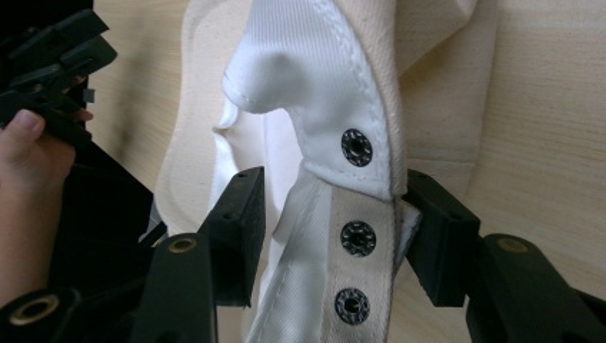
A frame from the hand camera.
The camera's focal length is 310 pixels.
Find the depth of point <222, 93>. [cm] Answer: Roughly 23.4 centimeters.
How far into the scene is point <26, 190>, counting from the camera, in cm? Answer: That's 31.7 centimeters.
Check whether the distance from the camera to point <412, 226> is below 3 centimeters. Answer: nope
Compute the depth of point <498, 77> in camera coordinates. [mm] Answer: 132 millimeters or so.
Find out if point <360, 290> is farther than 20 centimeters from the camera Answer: nope
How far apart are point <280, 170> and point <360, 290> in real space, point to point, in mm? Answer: That's roughly 140 millimeters.
